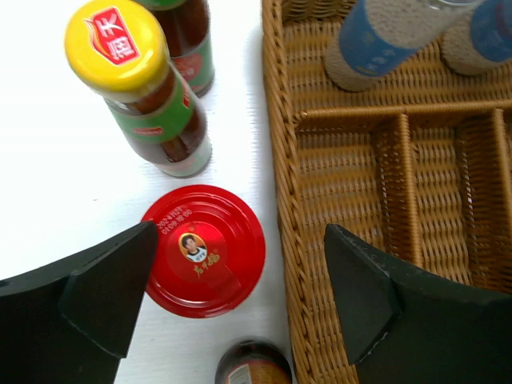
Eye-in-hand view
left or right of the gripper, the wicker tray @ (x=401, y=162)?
right
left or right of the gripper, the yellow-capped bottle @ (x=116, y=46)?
left
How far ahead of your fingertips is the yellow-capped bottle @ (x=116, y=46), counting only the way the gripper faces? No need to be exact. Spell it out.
two centimetres
